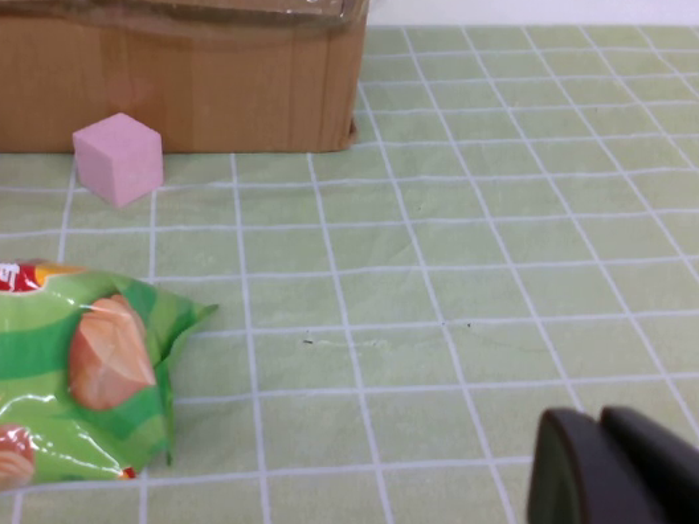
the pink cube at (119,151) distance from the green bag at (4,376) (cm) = 18.4
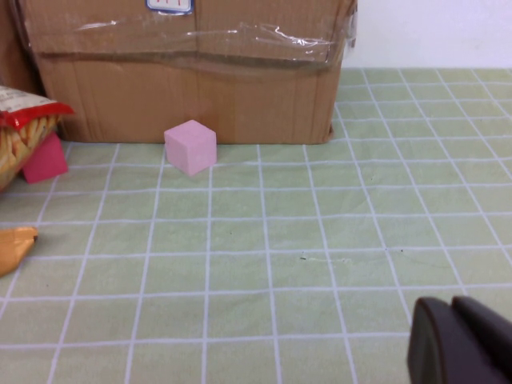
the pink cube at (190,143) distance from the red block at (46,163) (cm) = 13.3
